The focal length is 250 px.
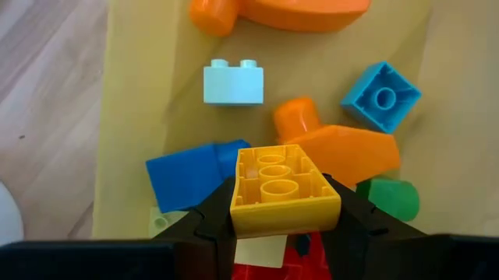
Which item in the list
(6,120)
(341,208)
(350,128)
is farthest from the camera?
(6,120)

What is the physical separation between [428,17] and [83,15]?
0.23 meters

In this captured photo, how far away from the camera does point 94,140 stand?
170mm

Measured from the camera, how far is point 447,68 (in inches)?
7.01

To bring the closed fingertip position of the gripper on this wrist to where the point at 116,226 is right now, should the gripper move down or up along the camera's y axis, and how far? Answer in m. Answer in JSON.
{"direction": "down", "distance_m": 0.041}

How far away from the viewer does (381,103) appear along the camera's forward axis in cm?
15.7

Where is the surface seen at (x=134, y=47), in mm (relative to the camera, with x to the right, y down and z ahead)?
(-77, -62, 165)

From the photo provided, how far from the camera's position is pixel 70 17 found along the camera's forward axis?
16.1 cm

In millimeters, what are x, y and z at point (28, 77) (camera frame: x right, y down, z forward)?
(-147, -43, 164)

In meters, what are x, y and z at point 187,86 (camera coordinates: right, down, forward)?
(-0.043, -0.037, 0.170)

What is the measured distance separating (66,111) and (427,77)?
0.824 ft

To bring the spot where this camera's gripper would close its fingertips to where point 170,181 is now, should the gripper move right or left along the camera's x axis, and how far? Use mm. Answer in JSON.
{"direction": "left", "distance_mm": 56}

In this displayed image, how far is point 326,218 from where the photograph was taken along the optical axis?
0.244 ft

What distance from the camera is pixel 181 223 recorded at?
0.217 ft

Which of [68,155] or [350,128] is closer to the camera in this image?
[350,128]

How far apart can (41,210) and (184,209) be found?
0.363ft

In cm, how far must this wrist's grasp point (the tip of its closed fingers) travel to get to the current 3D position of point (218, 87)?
6.3

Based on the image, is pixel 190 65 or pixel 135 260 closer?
pixel 135 260

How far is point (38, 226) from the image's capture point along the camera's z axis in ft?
0.57

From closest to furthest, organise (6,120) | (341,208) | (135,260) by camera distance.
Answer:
(135,260), (341,208), (6,120)

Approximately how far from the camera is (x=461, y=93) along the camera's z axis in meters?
0.18

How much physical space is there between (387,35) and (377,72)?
4.5 centimetres

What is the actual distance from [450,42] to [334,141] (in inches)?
4.76

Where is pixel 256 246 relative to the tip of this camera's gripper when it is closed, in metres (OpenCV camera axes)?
(-0.007, 0.038, 0.027)

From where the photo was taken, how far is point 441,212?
0.19 meters

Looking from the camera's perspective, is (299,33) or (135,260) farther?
(299,33)

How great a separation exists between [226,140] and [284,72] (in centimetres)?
6.2
